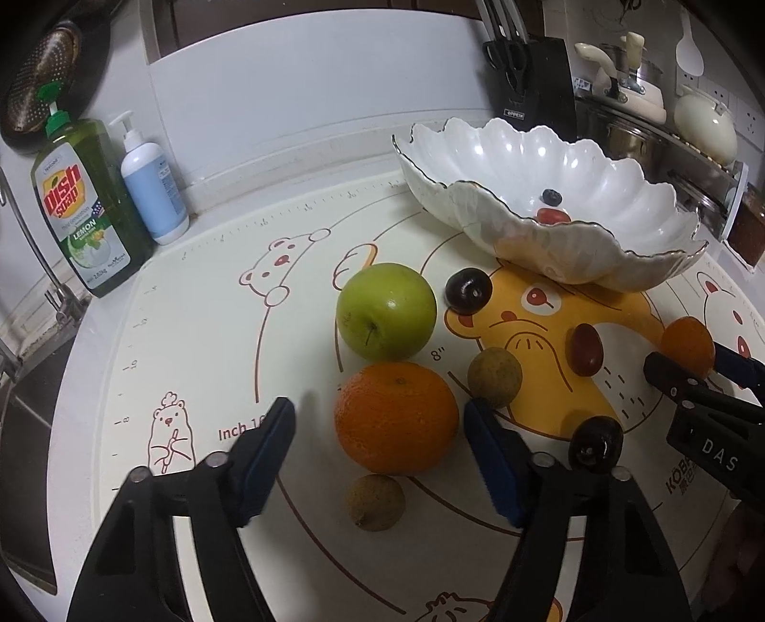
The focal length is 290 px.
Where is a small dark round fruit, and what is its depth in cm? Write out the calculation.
Location: (468, 288)
Edges: (454, 274), (482, 308)
Apparent size = √((482 - 454)² + (308 - 274)²) = 44 px
Real size ≈ 2.5 cm
Depth = focal length × real size / apparent size = 290 × 2.5 / 44 = 16.5 cm
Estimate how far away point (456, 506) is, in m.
0.103
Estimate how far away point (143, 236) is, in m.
0.269
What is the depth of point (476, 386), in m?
0.123
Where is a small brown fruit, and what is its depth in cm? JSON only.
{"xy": [376, 502], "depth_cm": 9.1}
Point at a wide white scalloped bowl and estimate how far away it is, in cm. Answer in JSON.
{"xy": [617, 216], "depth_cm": 22.1}
